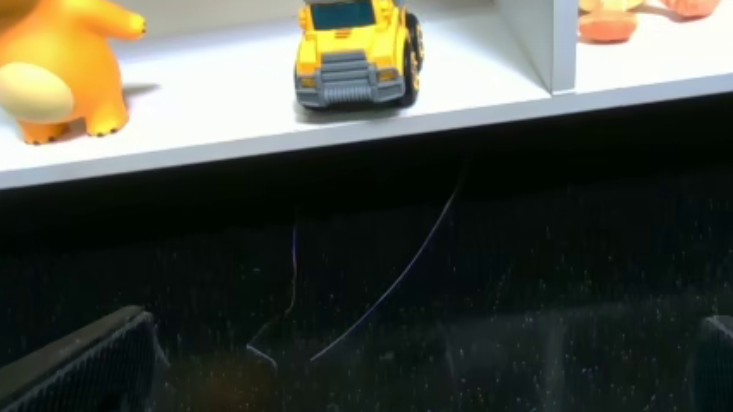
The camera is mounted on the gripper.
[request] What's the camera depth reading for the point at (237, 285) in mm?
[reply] 350
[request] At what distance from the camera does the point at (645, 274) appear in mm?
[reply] 302
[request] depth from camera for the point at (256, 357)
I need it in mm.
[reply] 301
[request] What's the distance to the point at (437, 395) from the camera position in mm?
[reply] 264
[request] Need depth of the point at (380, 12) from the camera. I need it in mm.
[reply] 276
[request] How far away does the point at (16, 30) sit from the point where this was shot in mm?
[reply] 287
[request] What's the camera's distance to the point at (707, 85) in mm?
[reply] 287
